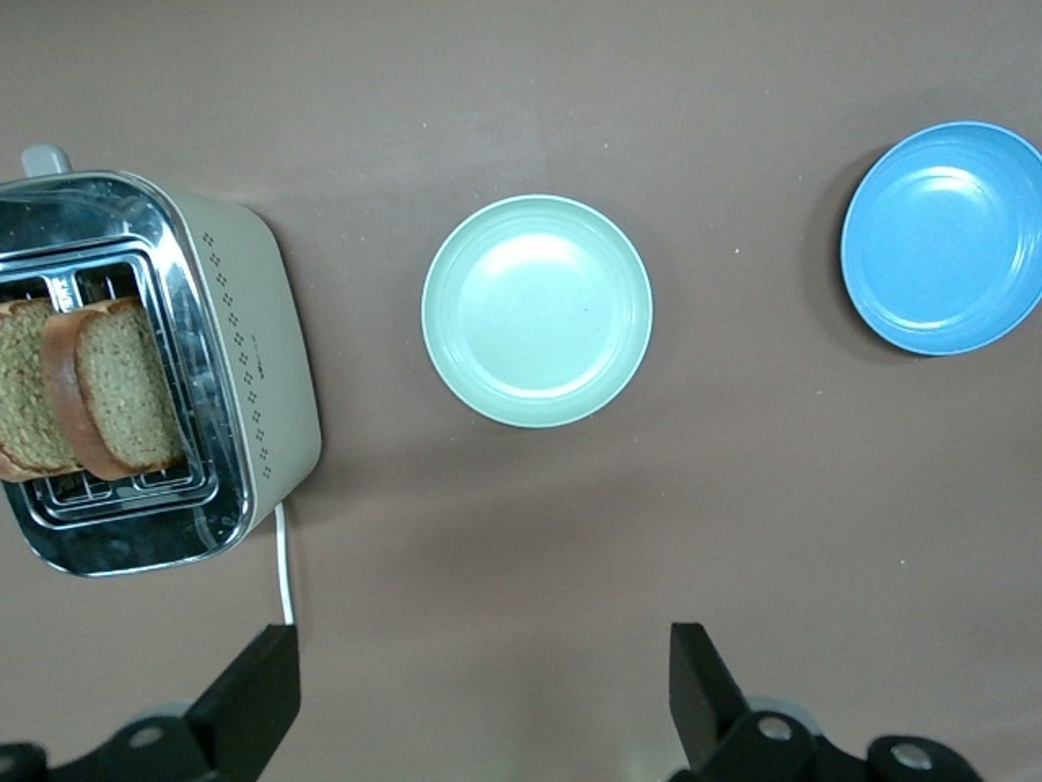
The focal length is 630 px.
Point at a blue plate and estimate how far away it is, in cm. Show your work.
Pixel: (941, 232)
Edges: (941, 126), (941, 354)
Span in the image = 354 - 126 = 228 px
Actual span ≈ 19.5 cm
Distance from the camera = focal length × actual span / span in the image = 630 × 19.5 / 228 = 53.9 cm
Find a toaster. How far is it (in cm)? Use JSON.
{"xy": [88, 237], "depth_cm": 36.5}
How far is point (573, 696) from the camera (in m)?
0.634
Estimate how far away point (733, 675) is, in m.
0.636
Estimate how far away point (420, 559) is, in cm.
60.3
